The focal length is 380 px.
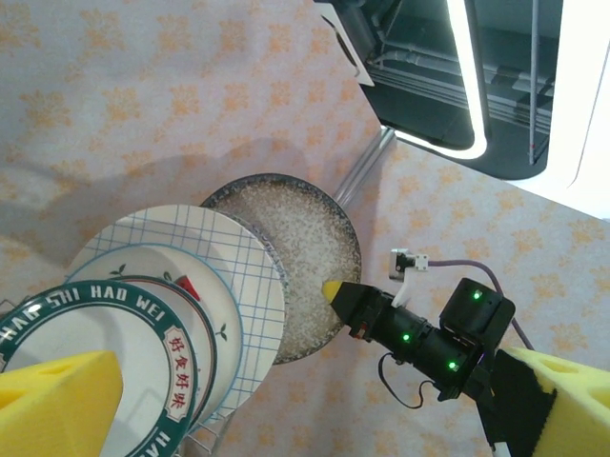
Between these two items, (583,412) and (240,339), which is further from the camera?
(240,339)

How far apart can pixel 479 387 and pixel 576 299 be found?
0.41 metres

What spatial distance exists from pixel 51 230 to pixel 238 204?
0.895 feet

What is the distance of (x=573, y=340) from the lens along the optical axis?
650 millimetres

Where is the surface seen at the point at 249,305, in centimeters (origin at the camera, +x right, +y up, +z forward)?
(-6.0, -8.8, 43.8)

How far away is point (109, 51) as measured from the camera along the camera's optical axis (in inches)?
18.98

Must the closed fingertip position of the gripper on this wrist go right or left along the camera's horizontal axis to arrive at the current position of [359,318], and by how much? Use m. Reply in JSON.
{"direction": "right", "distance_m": 0.074}

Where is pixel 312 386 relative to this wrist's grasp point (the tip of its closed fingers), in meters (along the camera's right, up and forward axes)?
(0.026, -0.324, 0.762)

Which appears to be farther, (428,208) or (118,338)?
(428,208)

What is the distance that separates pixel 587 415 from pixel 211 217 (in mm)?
424

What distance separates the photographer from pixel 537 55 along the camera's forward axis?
209.8 centimetres

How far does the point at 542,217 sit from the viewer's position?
733 mm

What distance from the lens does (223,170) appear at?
697 mm

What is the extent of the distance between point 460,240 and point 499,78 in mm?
2240

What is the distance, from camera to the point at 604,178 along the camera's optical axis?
238.4cm

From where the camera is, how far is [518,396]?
0.08 m

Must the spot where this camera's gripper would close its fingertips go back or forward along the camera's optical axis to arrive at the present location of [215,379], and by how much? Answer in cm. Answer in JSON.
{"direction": "forward", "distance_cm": 28.1}

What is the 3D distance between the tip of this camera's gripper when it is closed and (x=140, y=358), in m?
0.28

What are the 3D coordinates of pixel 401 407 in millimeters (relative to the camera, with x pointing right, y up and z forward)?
(204, -360, 751)

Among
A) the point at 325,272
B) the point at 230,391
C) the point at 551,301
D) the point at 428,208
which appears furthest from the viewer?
the point at 428,208

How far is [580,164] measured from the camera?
2415mm

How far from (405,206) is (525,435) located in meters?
0.84

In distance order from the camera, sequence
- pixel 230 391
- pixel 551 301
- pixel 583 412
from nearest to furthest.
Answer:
pixel 583 412 → pixel 230 391 → pixel 551 301

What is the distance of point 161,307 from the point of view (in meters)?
0.33

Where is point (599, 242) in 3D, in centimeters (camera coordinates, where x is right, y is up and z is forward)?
(54.3, -2.3, 67.4)

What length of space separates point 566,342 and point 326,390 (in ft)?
1.57
